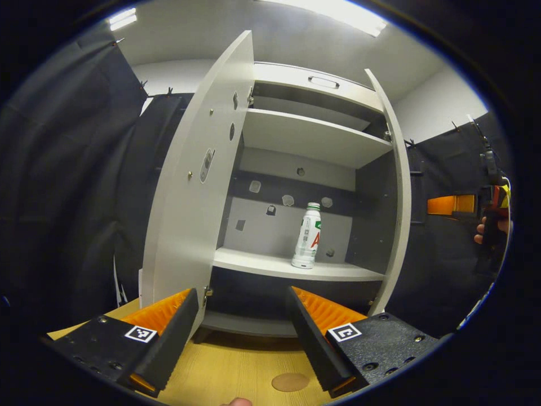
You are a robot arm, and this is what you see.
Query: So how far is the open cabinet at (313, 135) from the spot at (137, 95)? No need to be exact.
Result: They're about 1.07 metres apart.
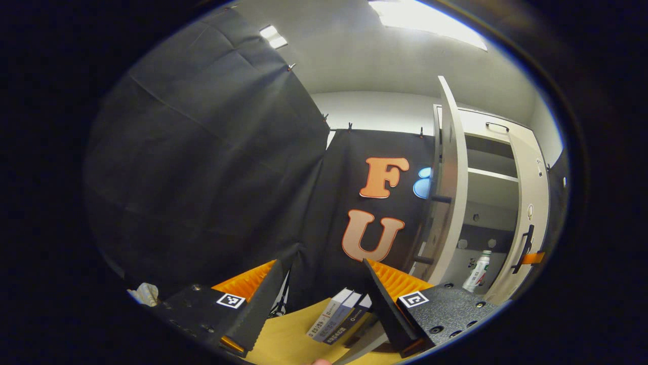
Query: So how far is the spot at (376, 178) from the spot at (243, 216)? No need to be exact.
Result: They're about 0.76 metres apart.
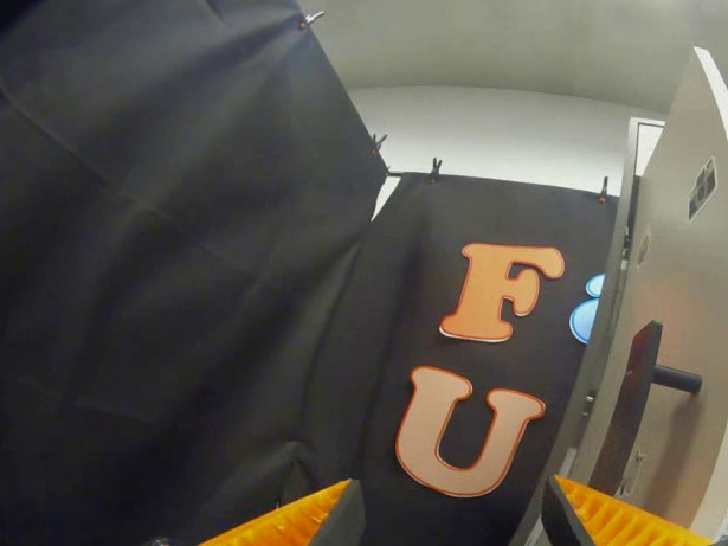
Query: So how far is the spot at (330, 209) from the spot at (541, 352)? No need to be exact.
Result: They're about 0.66 metres apart.
